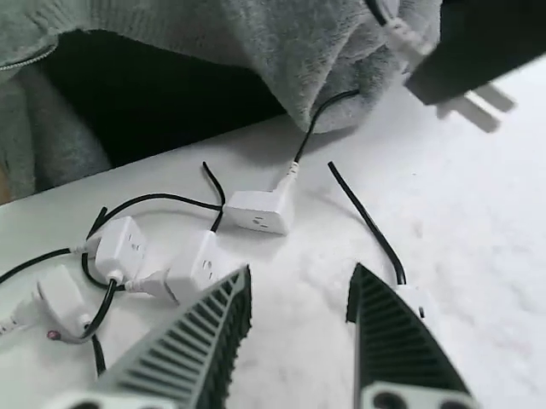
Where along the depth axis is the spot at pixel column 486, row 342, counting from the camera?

From the viewpoint of this photo, the spot at pixel column 486, row 342 is 18.7 centimetres away.

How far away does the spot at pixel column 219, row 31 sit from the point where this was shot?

Seen from the camera, the spot at pixel column 219, row 31 lies at a depth of 33.2 centimetres.

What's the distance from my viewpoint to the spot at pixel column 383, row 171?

Relative to the camera, the spot at pixel column 383, row 171 sits at a depth of 27.9 centimetres.

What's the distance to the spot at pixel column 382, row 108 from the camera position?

The distance between the lens and the spot at pixel column 382, row 108 is 33.2 centimetres.

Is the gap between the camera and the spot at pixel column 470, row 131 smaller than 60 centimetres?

Yes

